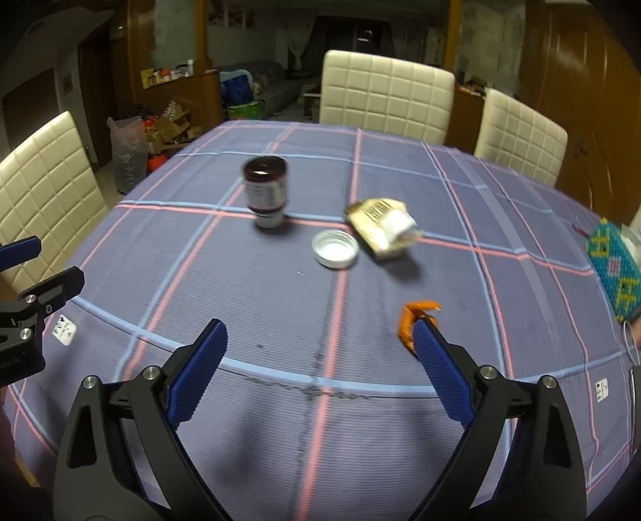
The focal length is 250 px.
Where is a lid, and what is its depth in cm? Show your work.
Location: (335, 247)
Edges: (313, 249), (359, 249)
Size in the image = 359 - 313 = 46 px
True size: about 4.1 cm
Distance from the camera = focal length * true size / size in the image = 250 * 4.1 / 46 = 22.3 cm
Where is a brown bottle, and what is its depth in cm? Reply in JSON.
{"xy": [265, 174], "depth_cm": 20.7}
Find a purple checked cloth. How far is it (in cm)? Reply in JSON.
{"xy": [317, 418], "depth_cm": 13.3}
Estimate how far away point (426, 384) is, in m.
0.149
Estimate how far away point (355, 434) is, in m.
0.126
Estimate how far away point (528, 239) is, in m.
0.276
